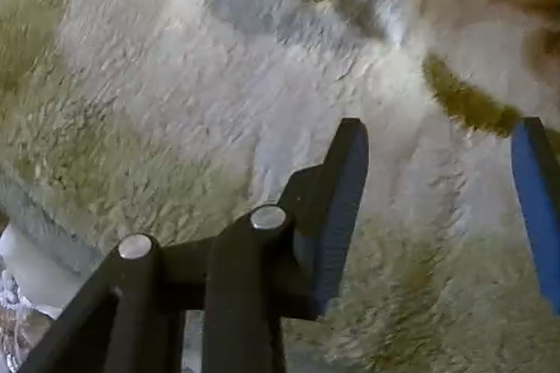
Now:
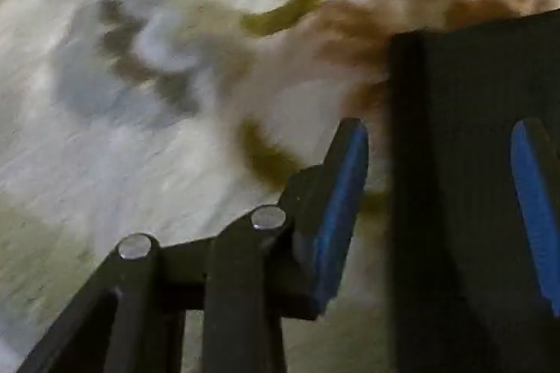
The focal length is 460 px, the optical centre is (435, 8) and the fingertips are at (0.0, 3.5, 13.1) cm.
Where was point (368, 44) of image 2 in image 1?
out of view
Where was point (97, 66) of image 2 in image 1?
out of view
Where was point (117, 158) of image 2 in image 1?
[290, 80]
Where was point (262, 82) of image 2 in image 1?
[443, 17]
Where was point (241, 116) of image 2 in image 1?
[427, 49]
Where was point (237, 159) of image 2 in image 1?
[427, 92]
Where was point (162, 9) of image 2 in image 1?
out of view
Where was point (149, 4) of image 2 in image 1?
out of view
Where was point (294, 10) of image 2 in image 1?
out of view
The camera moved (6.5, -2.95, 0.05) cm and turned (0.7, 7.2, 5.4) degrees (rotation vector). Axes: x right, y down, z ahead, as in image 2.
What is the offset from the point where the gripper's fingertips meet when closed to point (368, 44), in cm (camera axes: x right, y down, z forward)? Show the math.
Same point in image 1: out of view, so can't triangulate
Estimated depth ~ 26.6 cm
Right of the camera = (x - centre x) * depth / focal length = (368 - 435) * 26.6 / 460 = -3.9 cm
Down from the camera = (y - centre y) * depth / focal length = (44 - 8) * 26.6 / 460 = 2.1 cm
From the fingertips = (right, down, depth) - fingertips = (-3.9, 2.1, 26.6) - (0.0, 3.5, 13.1) = (-3.9, -1.4, 13.5) cm
Would the fingertips close on that exact spot? no
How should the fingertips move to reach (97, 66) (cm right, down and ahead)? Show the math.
Same point in image 1: out of view, so can't triangulate
Estimated depth ~ 17.9 cm
Right of the camera ~ -16.6 cm
Down from the camera ~ 2.8 cm
From the fingertips = (right, down, depth) - fingertips = (-16.6, 2.8, 17.9) - (0.0, 3.5, 13.1) = (-16.6, -0.7, 4.8) cm
Would the fingertips close on that exact spot? no
